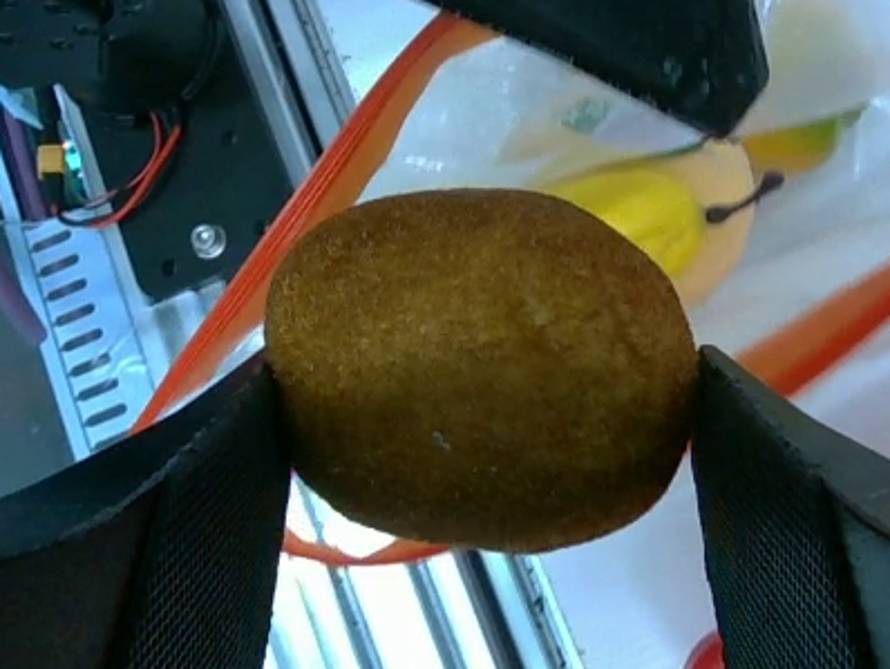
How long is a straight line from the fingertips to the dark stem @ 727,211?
about 199 millimetres
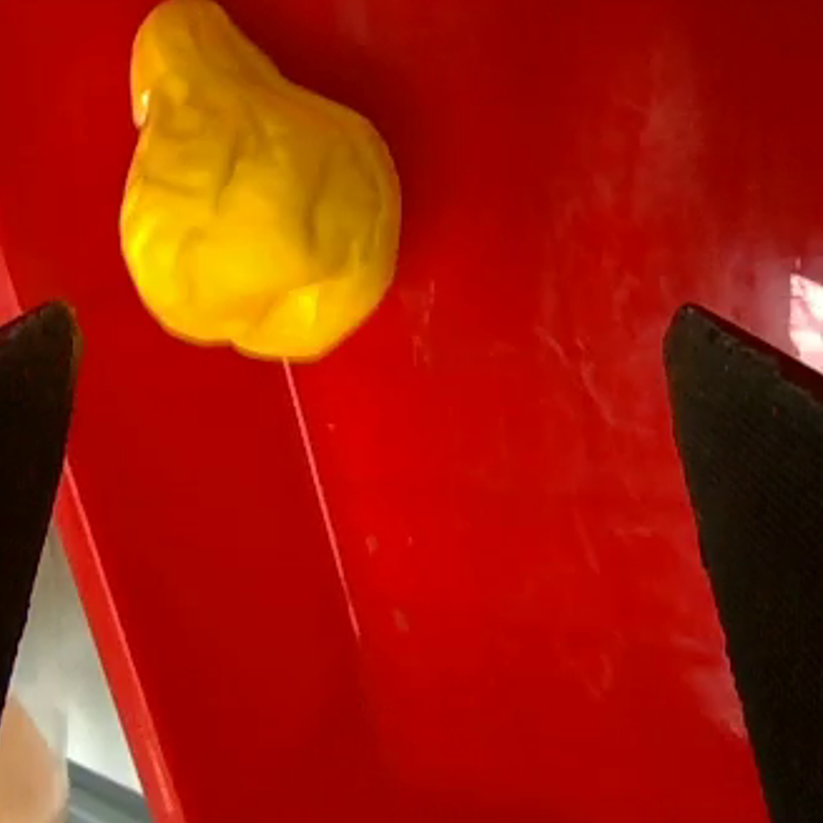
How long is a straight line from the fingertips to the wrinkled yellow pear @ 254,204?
about 56 millimetres
